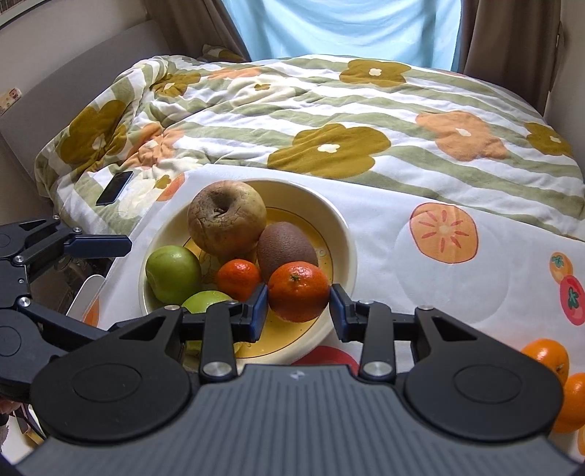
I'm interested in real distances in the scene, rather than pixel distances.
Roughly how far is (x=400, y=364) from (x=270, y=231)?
0.153 m

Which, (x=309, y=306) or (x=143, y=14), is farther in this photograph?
(x=143, y=14)

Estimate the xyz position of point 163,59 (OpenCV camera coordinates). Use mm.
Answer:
(-646, -807, 1042)

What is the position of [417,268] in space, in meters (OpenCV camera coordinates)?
(0.115, 0.041, 0.237)

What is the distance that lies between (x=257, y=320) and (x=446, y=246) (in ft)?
0.726

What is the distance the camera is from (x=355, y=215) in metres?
0.285

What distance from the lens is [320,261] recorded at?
0.246m

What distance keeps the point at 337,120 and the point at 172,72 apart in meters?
0.910

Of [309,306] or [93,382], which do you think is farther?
[309,306]

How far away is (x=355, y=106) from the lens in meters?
0.776

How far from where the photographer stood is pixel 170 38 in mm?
1230

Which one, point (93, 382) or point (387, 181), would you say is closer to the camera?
point (93, 382)

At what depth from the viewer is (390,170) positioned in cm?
55.6

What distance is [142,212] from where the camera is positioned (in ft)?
1.931

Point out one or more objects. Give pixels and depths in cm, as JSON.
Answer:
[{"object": "cloth", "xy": [457, 293], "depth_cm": 21.4}, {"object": "kiwi", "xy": [285, 249], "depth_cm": 21.7}, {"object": "quilt", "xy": [329, 110], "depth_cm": 79.1}, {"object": "dark phone", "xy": [114, 188], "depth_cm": 68.2}, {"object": "wrinkled brown apple", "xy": [227, 218], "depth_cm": 22.1}, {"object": "small tangerine", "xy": [238, 278], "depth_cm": 20.8}]

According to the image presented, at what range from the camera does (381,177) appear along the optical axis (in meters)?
0.545

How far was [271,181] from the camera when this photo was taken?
28.1 cm

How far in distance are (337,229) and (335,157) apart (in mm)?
415
